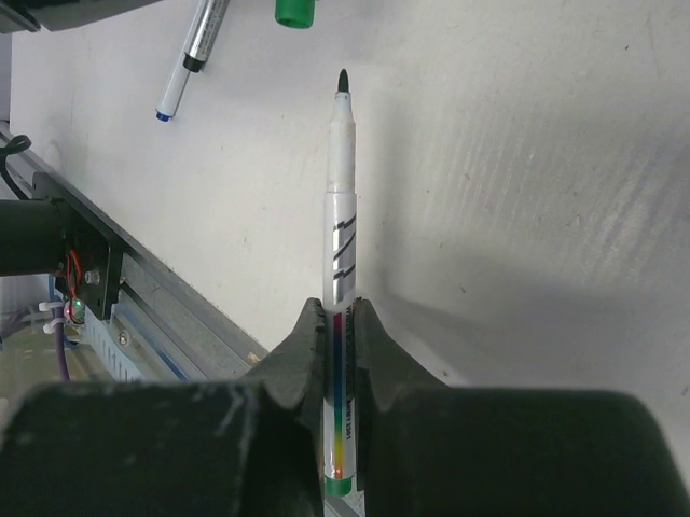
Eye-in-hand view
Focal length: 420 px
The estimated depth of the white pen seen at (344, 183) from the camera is 12.3 cm.
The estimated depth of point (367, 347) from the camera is 10.0 cm.
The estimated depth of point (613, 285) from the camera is 10.8 cm.
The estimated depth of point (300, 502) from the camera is 6.2 cm.
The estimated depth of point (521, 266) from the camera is 12.3 cm.
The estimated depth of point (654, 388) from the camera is 10.3 cm.
